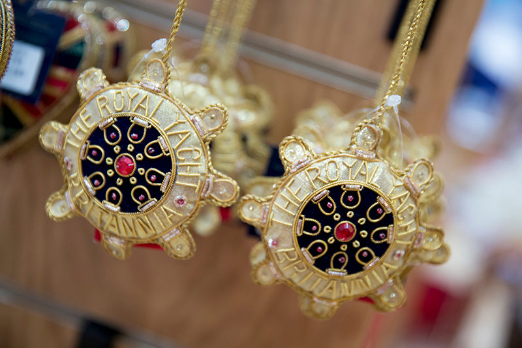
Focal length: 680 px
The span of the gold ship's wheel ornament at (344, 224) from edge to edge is 3.3 inches.
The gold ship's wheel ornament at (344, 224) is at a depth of 11.5 inches.
